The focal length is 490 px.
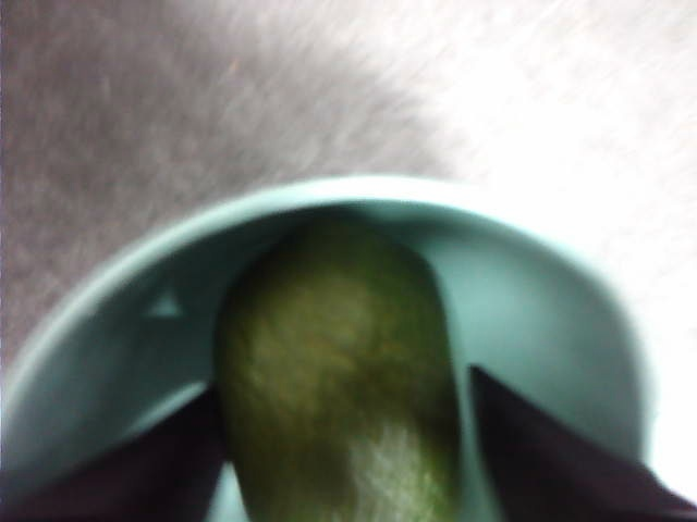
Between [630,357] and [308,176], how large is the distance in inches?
5.19

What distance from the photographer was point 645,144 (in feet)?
0.528

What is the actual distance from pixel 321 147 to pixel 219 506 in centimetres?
10.0

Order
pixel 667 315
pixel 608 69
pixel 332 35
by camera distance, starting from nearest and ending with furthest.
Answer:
pixel 332 35 → pixel 608 69 → pixel 667 315

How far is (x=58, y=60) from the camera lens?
11.3 cm

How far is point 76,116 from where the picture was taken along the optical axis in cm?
11.7

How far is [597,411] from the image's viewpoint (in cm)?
16.9

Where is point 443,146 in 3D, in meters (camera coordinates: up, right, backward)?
(0.033, 0.025, -0.141)

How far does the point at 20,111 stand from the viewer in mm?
114

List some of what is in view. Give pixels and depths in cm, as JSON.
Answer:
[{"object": "bowl", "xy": [545, 294], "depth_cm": 15.8}, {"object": "avocado", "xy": [337, 370], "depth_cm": 8.9}]

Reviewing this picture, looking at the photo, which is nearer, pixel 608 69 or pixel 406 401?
pixel 406 401

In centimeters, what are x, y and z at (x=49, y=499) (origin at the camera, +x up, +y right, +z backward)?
(-3.4, -4.4, -7.1)

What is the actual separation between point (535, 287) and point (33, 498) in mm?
136

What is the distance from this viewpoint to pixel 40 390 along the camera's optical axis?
0.261 feet

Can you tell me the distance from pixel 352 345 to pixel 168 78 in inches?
3.14

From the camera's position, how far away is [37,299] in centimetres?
12.3

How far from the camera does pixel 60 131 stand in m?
0.117
